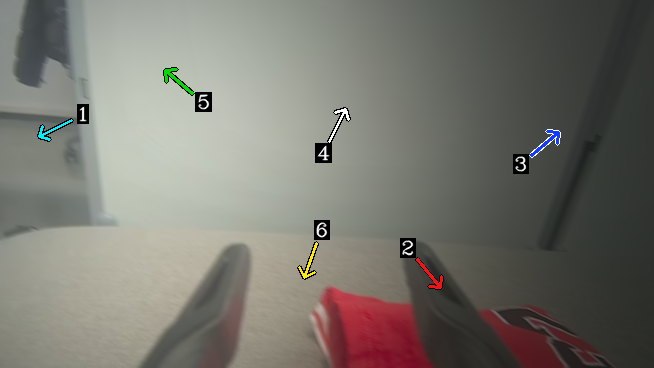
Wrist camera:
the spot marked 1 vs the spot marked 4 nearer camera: spot marked 4
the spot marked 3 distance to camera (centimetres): 82.8
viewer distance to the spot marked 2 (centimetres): 8.7
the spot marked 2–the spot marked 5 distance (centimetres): 77.1
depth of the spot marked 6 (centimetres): 40.2
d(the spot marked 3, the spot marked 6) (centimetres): 70.2
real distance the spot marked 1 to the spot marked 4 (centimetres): 249.4
